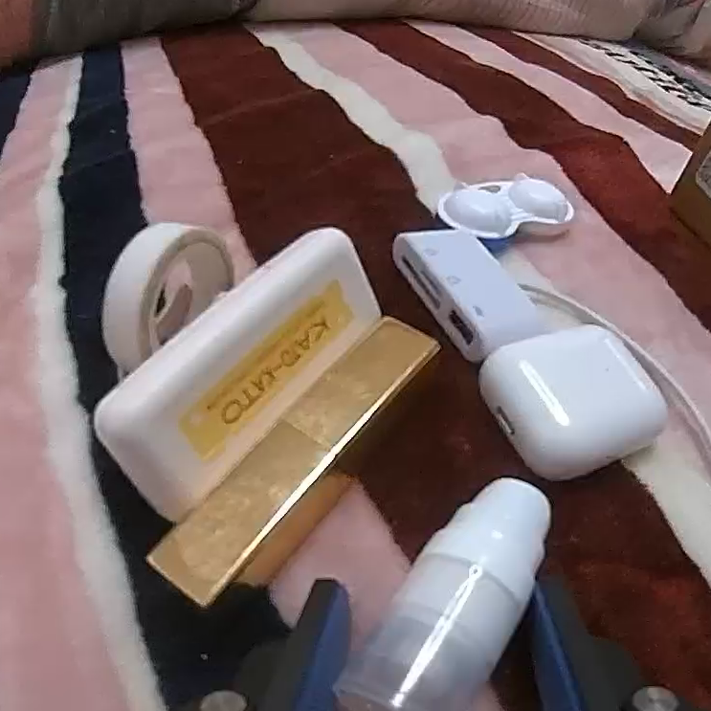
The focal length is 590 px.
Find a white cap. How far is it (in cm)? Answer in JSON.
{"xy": [451, 608], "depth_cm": 10.7}
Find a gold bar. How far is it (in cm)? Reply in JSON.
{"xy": [302, 455], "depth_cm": 12.8}
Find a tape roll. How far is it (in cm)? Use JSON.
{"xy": [168, 282], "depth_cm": 12.7}
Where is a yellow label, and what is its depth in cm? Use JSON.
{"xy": [240, 368], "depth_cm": 13.0}
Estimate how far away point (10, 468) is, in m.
0.118
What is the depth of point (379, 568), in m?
0.131
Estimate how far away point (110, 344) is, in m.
0.125
